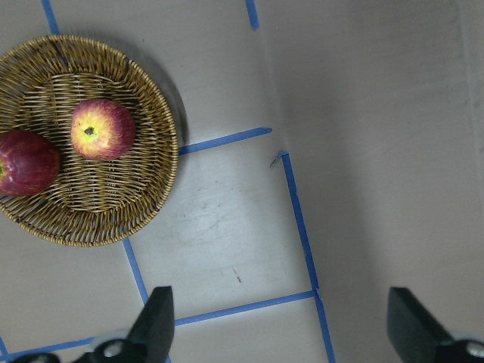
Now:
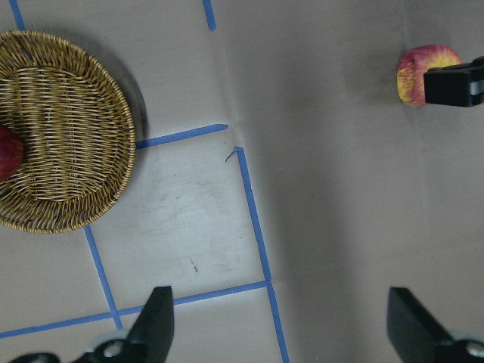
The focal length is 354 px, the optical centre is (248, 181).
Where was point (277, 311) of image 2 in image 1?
[324, 322]
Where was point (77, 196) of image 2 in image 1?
[115, 206]
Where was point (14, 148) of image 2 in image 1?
[52, 159]
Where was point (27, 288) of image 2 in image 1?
[64, 302]
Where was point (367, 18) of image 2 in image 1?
[421, 10]
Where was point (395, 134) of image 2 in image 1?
[450, 133]
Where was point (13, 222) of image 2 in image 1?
[51, 236]
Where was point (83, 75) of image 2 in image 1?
[121, 80]
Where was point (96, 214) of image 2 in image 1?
[137, 225]
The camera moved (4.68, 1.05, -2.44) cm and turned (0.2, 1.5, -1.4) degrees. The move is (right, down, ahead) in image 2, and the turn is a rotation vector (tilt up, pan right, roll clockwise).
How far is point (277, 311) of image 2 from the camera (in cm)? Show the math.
In image 1: (324, 322)
Lens distortion: small
Corrected for the turn = (324, 322) rotated by (-0.2, -1.5, 1.4) degrees = (311, 324)
Disparity in x = 311 - 277 = 34 px
Pixels from centre = 311 - 248 = 63 px
Depth = (focal length · move right - pixels from centre · move ahead) / disparity = (354 · 4.68 - 63 · (-2.44)) / 34 = (1656.72 - (-153.72)) / 34 = 1810.44 / 34 = 53.2 cm
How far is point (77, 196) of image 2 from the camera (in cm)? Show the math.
In image 1: (115, 206)
Lens distortion: small
Corrected for the turn = (115, 206) rotated by (-0.2, -1.5, 1.4) degrees = (104, 204)
Disparity in x = 104 - 77 = 27 px
Pixels from centre = 104 - 248 = -144 px
Depth = (focal length · move right - pixels from centre · move ahead) / disparity = (354 · 4.68 - (-144) · (-2.44)) / 27 = (1656.72 - 351.36) / 27 = 1305.36 / 27 = 48.3 cm
